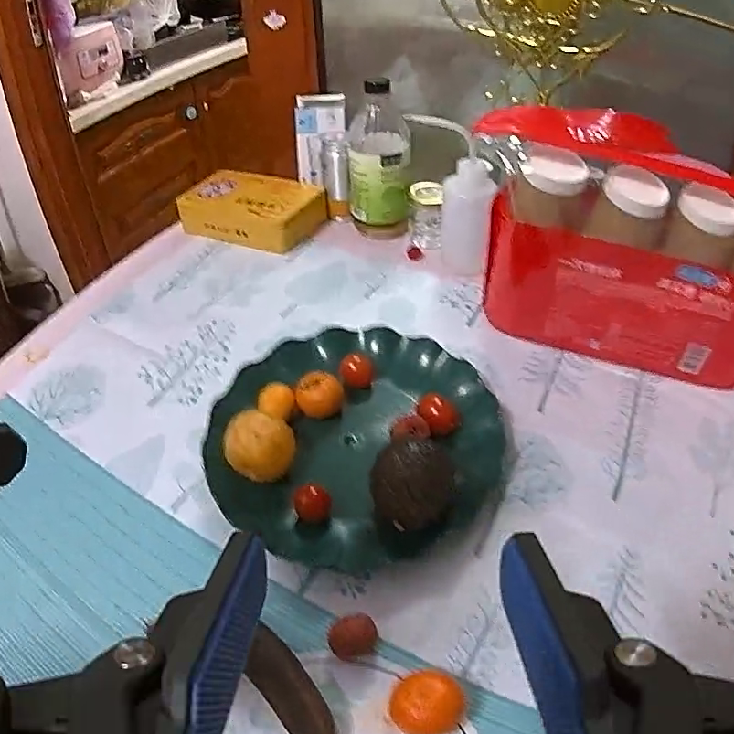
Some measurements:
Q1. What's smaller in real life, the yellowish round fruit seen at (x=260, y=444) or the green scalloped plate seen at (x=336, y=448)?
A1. yellowish round fruit

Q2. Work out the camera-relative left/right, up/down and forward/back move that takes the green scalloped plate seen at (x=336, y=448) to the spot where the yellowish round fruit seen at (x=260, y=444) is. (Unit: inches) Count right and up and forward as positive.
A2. -2, 0, -2

